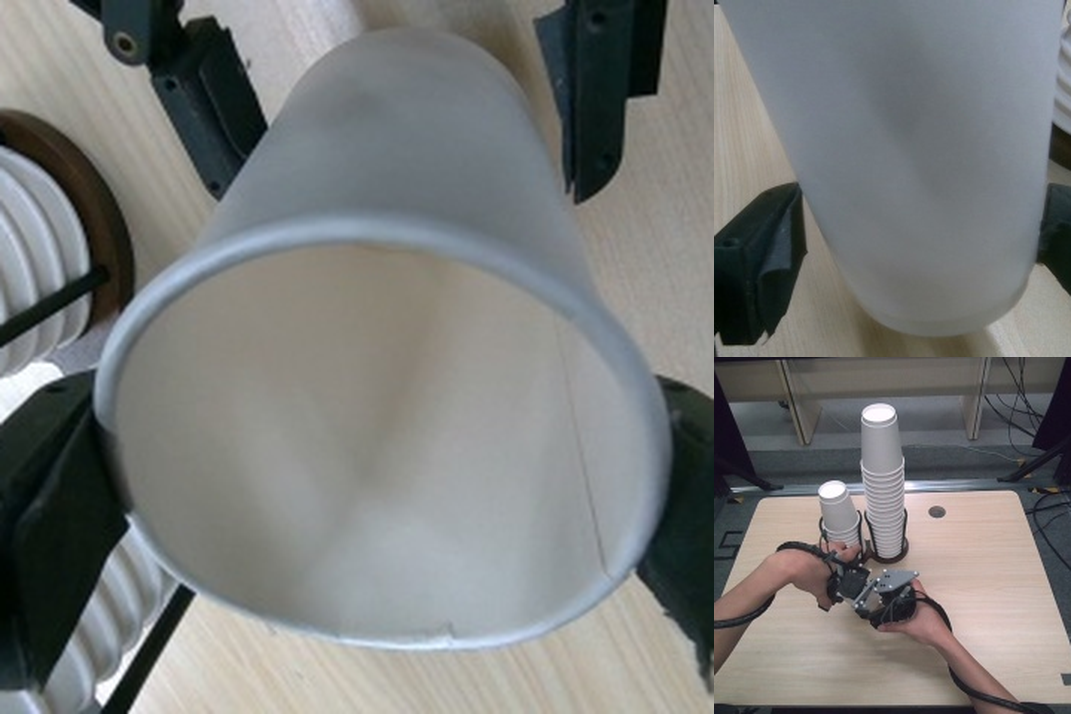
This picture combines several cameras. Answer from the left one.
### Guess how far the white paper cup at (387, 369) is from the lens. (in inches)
roughly 4.3in

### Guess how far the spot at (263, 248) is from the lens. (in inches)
roughly 2.5in

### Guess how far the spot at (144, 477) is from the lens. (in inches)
roughly 3.3in

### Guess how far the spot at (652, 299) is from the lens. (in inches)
roughly 7.4in

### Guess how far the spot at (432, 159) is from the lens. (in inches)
roughly 2.9in

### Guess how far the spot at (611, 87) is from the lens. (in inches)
roughly 4.3in

